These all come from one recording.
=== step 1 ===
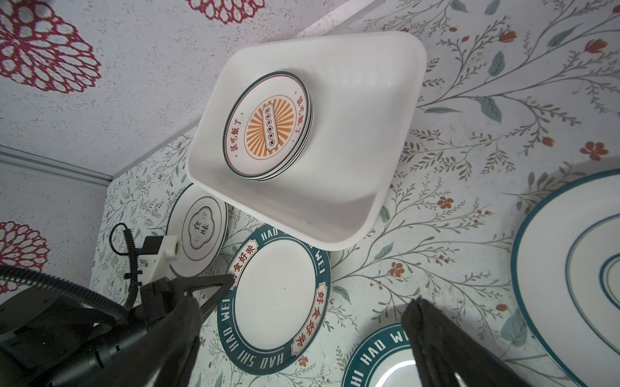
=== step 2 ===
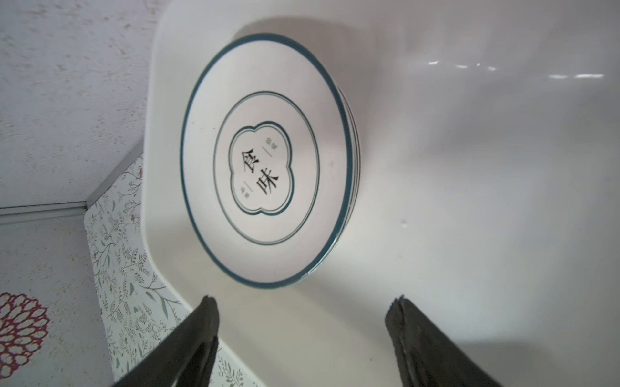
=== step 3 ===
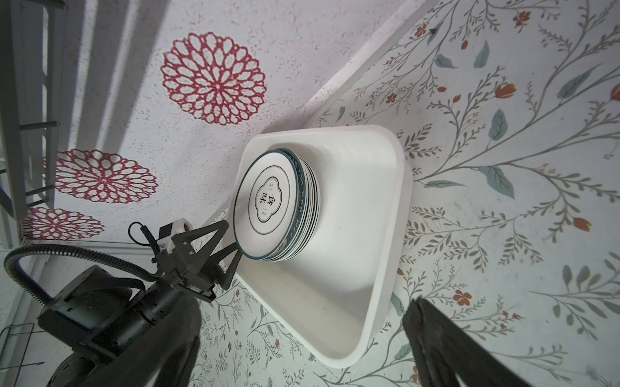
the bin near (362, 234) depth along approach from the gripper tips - 18.5cm.
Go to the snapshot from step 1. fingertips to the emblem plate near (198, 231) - 40.8cm.
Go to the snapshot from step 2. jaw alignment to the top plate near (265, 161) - Left by 3.6cm, up by 2.8cm.
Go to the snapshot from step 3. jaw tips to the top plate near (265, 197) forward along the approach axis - 30.0cm.
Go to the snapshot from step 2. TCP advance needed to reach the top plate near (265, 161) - 10.6cm.
